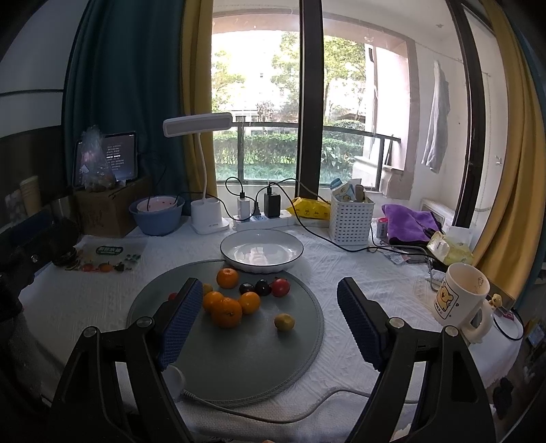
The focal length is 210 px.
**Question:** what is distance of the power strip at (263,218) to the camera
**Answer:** 61.0 cm

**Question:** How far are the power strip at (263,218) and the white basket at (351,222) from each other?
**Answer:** 25.2 cm

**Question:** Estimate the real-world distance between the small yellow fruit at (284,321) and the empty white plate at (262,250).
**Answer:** 22.6 cm

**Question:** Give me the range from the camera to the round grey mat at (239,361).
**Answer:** 22.1 cm

